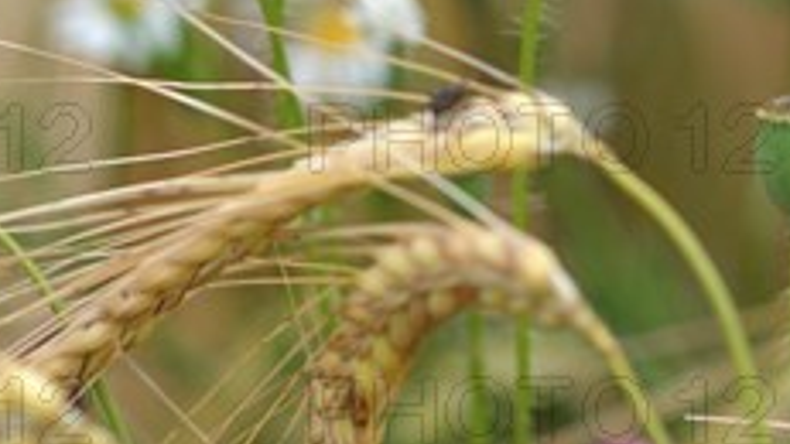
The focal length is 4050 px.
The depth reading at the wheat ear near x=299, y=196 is 36.7 centimeters.
